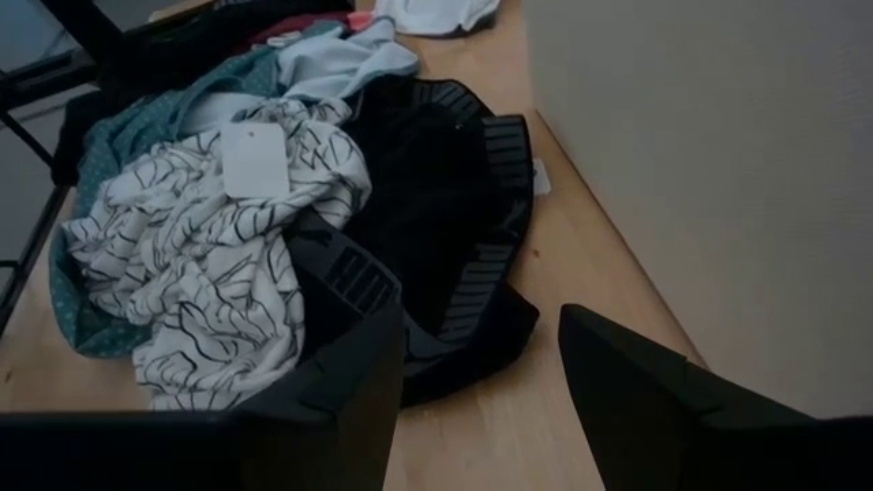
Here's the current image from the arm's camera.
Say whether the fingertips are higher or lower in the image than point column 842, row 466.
Higher.
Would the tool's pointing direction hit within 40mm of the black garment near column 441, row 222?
Yes.
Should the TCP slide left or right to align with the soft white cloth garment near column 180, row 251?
Left.
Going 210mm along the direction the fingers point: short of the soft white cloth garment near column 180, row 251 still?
No.
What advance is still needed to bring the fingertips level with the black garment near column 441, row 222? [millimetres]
~143mm.
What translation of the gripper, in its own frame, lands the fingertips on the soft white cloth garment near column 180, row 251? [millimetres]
163mm left, then 36mm down, then 144mm forward.
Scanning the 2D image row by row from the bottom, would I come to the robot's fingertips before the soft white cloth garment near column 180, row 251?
Yes.
